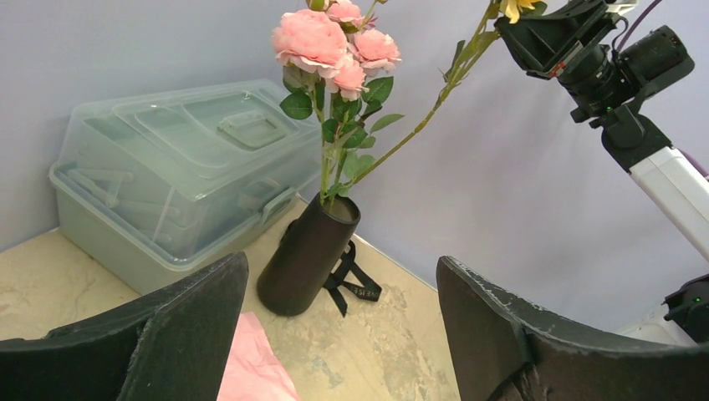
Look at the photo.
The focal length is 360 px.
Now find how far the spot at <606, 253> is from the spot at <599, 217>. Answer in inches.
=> 3.5in
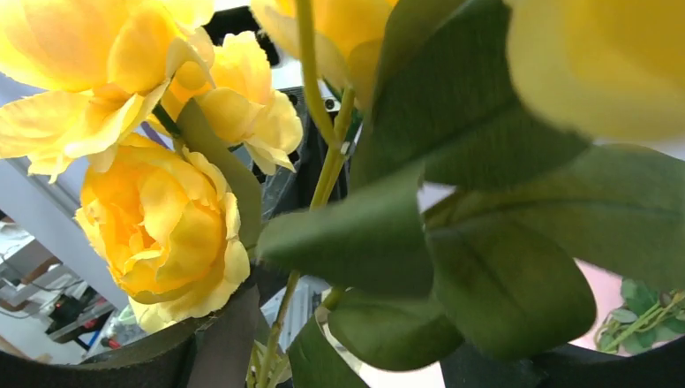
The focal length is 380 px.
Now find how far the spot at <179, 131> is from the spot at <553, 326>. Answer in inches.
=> 4.2in
